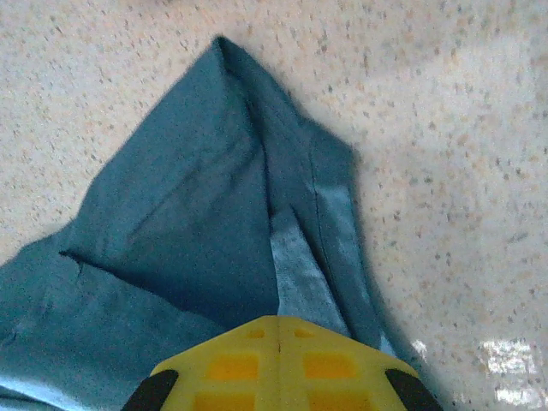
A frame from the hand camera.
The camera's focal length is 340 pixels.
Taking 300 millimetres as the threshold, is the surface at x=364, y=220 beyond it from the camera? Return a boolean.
false

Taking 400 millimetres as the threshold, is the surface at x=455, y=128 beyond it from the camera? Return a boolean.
false

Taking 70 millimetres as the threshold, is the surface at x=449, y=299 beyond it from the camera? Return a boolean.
true

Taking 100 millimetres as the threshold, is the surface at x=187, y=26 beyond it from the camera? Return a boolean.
true

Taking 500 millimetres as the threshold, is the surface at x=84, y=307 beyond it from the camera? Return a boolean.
false

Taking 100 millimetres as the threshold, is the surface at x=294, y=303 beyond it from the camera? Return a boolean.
true

